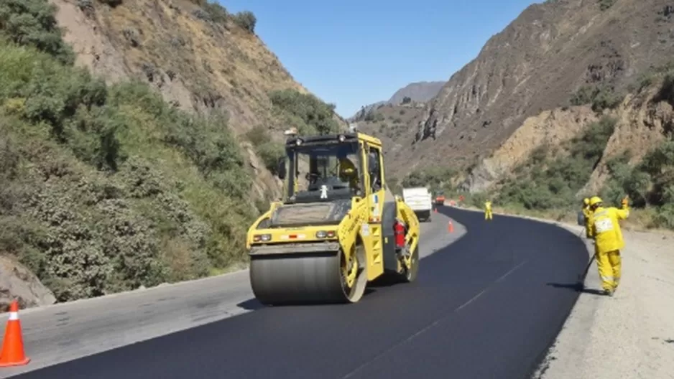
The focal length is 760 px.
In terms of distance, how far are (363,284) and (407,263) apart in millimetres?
2835

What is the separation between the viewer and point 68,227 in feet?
48.1

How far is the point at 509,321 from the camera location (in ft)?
33.7

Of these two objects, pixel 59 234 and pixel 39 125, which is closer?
pixel 59 234

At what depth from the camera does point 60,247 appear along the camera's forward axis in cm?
1445

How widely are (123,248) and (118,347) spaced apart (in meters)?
7.04

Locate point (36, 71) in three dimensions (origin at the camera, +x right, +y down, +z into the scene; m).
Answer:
(-7.63, -3.00, 19.34)

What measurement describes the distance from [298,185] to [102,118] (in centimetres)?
856

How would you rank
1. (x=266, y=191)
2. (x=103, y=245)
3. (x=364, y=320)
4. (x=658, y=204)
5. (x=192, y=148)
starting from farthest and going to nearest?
(x=658, y=204), (x=266, y=191), (x=192, y=148), (x=103, y=245), (x=364, y=320)

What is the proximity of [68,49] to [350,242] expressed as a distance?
1672 cm

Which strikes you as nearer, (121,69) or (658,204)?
(121,69)

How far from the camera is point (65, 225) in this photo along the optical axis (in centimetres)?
1466

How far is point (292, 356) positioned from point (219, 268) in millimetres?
12591

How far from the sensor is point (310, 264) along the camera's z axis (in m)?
11.2

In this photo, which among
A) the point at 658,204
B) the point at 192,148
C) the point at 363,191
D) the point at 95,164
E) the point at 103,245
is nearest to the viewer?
the point at 363,191

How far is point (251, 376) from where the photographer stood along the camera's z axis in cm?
738

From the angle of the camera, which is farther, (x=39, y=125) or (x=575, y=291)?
(x=39, y=125)

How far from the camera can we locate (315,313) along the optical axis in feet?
36.5

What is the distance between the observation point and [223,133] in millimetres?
31125

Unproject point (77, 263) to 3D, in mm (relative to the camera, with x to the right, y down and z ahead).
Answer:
(-4922, 1409, 14453)

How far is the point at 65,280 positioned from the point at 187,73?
24.0 meters

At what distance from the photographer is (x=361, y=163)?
12.8m

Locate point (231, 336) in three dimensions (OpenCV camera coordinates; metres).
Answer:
(-1.33, 1.85, 9.60)
